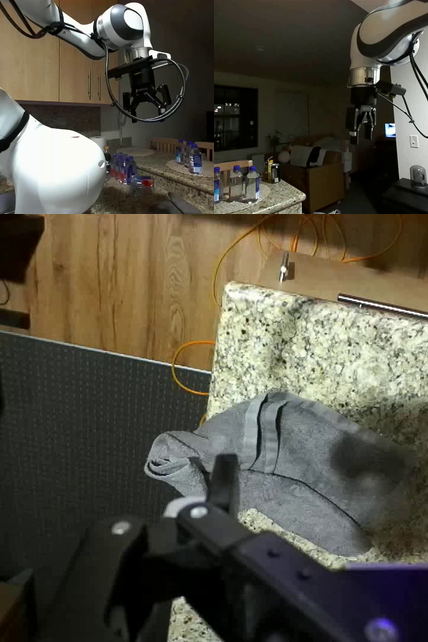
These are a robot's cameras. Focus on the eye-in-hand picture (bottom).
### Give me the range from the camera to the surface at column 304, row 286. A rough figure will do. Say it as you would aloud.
Seventy centimetres

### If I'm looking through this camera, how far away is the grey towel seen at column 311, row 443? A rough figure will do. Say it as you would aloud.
Sixty-four centimetres

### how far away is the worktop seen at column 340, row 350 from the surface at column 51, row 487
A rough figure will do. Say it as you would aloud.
One hundred fifty-nine centimetres

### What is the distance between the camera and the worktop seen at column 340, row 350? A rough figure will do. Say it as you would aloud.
Fifty-nine centimetres

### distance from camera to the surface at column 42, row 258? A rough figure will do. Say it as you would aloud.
One hundred fifty-three centimetres

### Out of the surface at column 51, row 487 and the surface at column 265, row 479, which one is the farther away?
The surface at column 51, row 487

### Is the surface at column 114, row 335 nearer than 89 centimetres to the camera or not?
Nope

